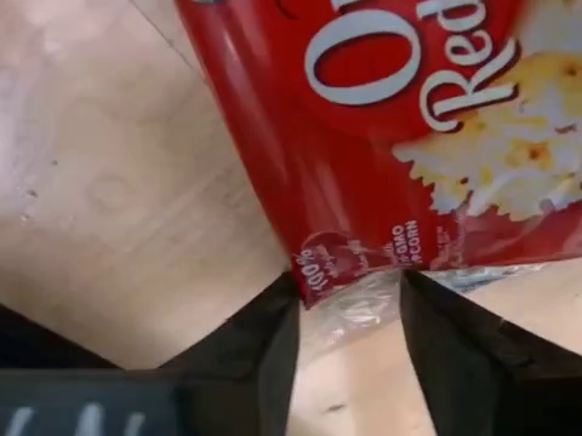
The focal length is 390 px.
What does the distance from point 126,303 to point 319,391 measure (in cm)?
6.7

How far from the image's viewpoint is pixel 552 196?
0.227ft

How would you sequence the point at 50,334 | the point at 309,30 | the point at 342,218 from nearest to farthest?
the point at 309,30, the point at 342,218, the point at 50,334

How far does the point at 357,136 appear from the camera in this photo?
65 mm

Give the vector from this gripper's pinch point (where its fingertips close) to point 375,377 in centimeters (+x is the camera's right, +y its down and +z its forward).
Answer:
(1.0, 3.0, 1.4)

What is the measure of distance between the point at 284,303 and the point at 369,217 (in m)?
0.025

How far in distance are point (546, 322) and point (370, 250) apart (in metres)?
0.071

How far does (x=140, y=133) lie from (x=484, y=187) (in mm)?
64

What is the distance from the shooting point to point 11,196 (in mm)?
80

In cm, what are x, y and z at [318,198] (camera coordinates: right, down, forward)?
(0.5, -0.4, 7.6)

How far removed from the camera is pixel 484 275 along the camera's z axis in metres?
0.098

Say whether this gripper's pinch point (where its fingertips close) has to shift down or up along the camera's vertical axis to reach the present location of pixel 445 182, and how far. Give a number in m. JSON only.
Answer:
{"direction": "up", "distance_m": 0.027}

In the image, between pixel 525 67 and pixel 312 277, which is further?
pixel 312 277

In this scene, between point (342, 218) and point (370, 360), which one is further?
point (370, 360)

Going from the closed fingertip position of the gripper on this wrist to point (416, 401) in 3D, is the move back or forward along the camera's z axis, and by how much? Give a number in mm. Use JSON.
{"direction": "forward", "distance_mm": 24}

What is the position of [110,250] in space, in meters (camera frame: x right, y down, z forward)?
(-0.039, 0.007, 0.088)

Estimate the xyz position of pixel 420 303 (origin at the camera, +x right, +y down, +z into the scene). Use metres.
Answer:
(0.028, 0.019, 0.084)

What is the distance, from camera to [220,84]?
0.209 ft

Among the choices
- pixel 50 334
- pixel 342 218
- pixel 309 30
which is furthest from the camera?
pixel 50 334

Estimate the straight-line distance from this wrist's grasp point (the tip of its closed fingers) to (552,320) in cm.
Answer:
6.2

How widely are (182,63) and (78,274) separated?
0.180ft

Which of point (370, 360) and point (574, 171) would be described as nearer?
point (574, 171)

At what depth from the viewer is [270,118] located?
2.66 inches

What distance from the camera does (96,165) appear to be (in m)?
0.077

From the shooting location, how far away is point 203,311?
101mm

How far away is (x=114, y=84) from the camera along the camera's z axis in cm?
6.8

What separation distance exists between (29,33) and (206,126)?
0.030 m
